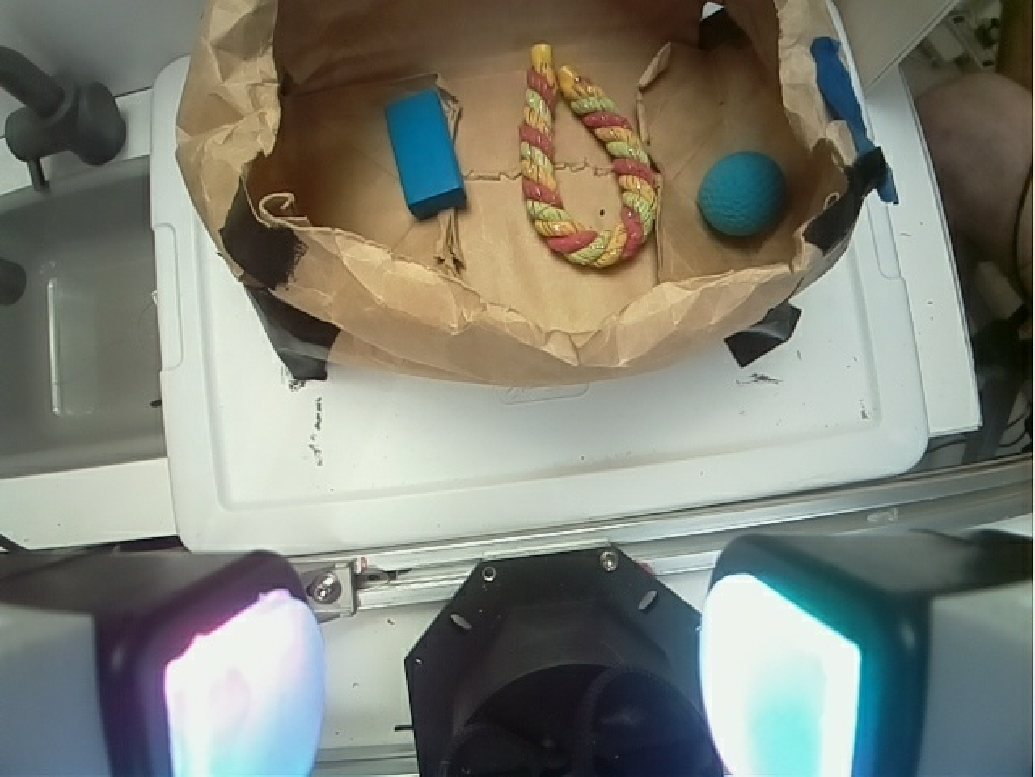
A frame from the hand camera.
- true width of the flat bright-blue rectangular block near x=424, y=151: 3.0 cm
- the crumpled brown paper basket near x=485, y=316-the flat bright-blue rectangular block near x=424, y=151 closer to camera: The crumpled brown paper basket
